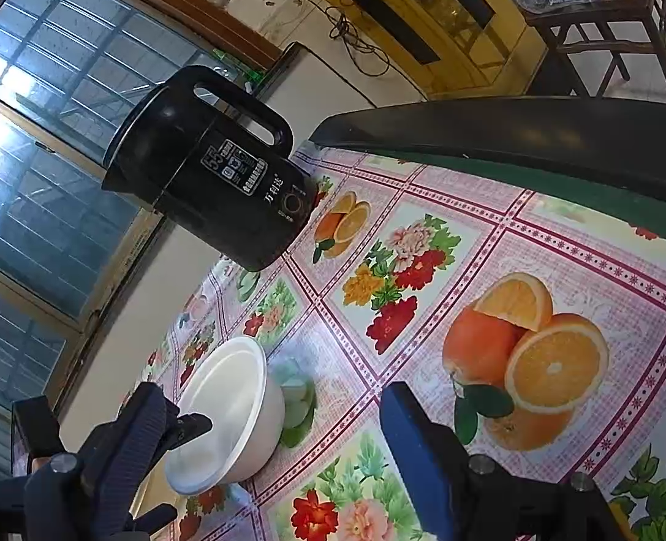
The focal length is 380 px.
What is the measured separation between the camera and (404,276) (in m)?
0.253

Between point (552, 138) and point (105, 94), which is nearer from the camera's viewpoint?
point (552, 138)

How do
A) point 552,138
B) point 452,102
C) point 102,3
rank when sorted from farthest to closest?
1. point 102,3
2. point 452,102
3. point 552,138

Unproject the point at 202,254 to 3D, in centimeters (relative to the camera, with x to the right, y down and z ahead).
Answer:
(-44.5, -5.7, 123.8)

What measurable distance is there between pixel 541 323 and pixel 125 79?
155.1 cm

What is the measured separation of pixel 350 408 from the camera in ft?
0.719

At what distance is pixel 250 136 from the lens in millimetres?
420

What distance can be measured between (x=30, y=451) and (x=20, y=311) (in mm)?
1457

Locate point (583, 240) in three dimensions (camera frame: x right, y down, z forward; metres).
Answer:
(0.125, -0.016, 0.156)

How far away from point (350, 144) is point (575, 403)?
0.406 metres

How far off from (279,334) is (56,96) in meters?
1.452

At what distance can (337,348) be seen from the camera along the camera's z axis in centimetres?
26.4

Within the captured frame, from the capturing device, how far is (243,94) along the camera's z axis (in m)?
0.462

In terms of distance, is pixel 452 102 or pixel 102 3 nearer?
pixel 452 102

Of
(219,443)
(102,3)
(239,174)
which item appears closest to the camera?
(219,443)

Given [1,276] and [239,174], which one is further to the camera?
[1,276]

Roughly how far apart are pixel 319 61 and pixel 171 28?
553 millimetres

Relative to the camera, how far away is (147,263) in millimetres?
1188

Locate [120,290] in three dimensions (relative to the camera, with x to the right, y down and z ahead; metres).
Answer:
(-0.744, 0.065, 1.176)

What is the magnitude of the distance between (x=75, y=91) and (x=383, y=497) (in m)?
1.603

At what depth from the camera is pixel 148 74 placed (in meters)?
1.199

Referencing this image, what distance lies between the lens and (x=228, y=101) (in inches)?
18.10

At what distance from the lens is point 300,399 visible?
10.31 inches
